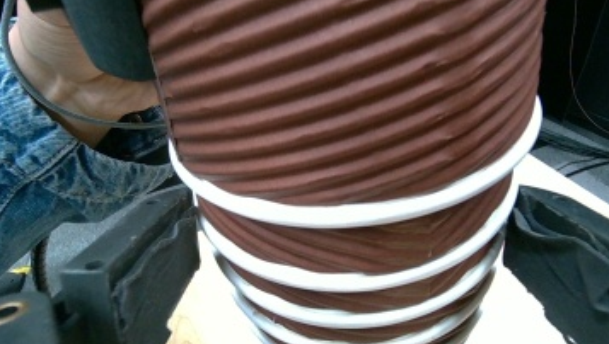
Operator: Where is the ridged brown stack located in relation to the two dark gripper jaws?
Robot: The ridged brown stack is between the two dark gripper jaws.
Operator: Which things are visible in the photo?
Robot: The photo shows a stack of ridged brown objects with white rims, two dark gripper jaws, part of a person's hand, blue denim, cables and a light-coloured surface.
Operator: What is the distance between the camera and the spot at pixel x=606, y=17? A rough figure will do. Reply in plain English.
Robot: About 117 cm from the camera.
Operator: which one closer to camera, the spot at pixel x=69, y=94 or the white rims located at x=360, y=217? Reply in plain English.
Robot: Should be the white rims located at x=360, y=217.
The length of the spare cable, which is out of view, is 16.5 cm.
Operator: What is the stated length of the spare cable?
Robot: 16.5 cm
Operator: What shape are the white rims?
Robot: The white rims are round and appear as curved bands.
